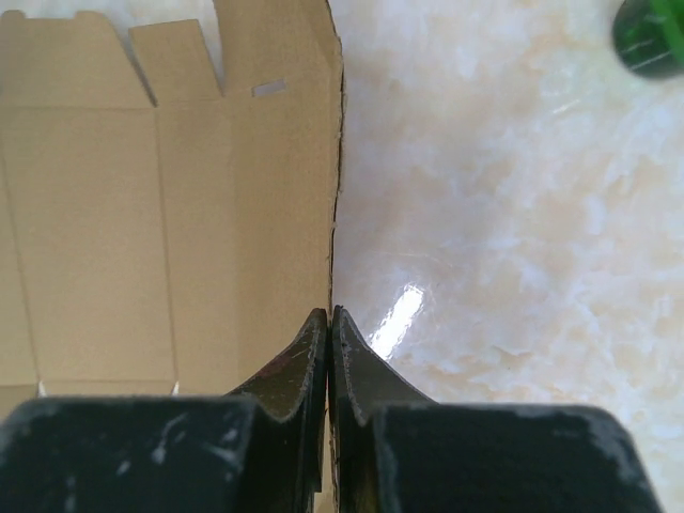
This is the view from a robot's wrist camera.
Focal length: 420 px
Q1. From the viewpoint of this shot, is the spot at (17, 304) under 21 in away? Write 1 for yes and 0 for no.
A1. 1

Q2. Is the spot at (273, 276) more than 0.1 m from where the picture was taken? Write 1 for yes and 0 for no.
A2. 1

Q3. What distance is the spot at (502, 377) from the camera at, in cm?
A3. 28.1 cm

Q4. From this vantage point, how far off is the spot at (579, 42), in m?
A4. 0.260 m

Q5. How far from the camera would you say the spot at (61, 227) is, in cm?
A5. 25.2 cm

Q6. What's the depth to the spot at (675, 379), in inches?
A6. 11.2 in

